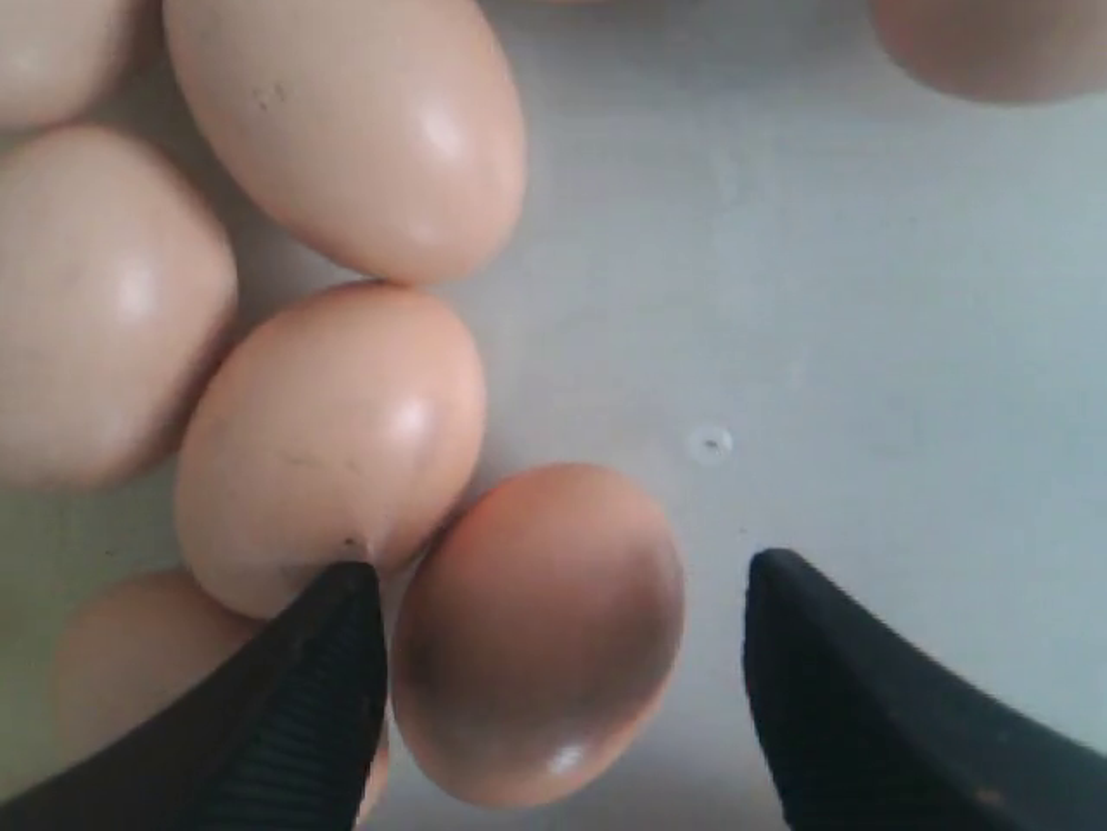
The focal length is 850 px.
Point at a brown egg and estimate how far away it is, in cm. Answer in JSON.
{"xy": [540, 627], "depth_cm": 11.4}
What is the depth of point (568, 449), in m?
0.16
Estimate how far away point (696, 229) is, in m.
0.15
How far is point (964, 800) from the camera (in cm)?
6.2
